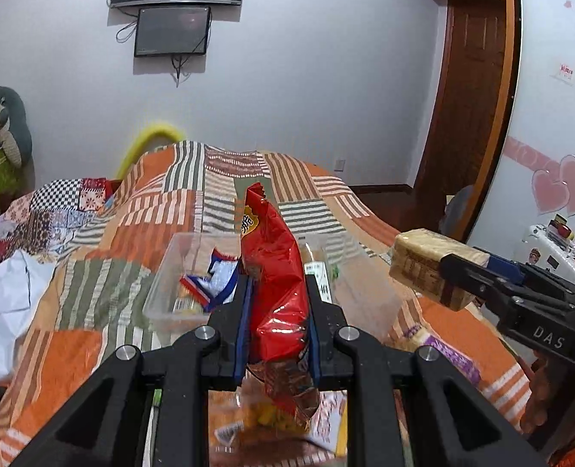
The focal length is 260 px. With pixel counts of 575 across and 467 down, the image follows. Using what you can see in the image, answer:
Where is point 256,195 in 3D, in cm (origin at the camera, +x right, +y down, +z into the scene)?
(-1.7, -2.1, 14.0)

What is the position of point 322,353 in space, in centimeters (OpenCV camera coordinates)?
(1.1, 3.6, 7.3)

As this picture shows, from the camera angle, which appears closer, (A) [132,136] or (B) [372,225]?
(B) [372,225]

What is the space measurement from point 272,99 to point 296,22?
52.9 cm

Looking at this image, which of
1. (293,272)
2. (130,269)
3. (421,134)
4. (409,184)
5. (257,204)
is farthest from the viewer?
(409,184)

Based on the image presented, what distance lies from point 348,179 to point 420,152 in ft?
2.608

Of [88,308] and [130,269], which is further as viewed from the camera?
[130,269]

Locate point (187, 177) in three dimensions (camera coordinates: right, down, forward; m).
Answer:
(-0.246, -0.136, 0.605)

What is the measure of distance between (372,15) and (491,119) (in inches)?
45.56

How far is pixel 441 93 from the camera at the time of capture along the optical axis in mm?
1758

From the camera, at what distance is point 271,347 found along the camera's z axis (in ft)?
0.274

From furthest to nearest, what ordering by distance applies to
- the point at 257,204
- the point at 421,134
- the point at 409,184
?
the point at 409,184 → the point at 421,134 → the point at 257,204

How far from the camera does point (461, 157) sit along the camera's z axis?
5.666ft

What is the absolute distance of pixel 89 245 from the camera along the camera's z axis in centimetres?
42.3

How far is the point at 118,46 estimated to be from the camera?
3.027ft

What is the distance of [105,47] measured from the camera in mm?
890

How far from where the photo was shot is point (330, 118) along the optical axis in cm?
168.6

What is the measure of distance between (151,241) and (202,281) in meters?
0.234

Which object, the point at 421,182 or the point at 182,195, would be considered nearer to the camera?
the point at 182,195

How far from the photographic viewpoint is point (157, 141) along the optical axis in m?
1.331

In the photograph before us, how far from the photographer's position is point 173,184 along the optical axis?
1.910 ft

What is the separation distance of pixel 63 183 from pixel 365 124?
1.924 meters

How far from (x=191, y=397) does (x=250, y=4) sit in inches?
65.79
